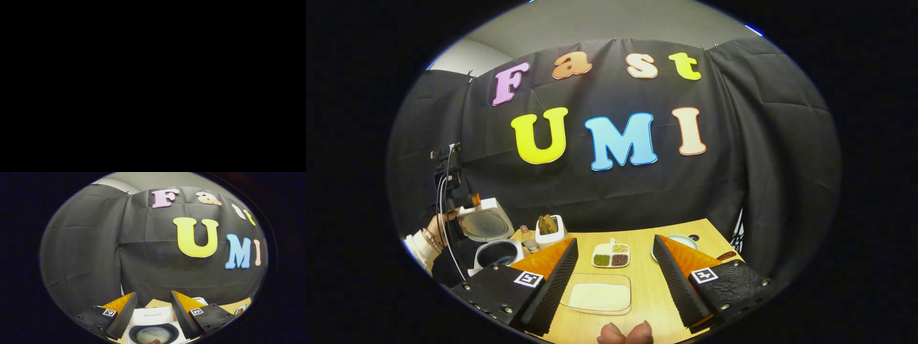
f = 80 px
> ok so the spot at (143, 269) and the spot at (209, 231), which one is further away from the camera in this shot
spot at (143, 269)
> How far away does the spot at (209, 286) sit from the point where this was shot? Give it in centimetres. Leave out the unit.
47.6
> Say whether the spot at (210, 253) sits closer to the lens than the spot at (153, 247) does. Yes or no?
yes
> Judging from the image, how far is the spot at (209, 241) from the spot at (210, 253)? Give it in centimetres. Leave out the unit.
10.4
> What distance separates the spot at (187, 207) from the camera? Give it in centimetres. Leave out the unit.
48.0
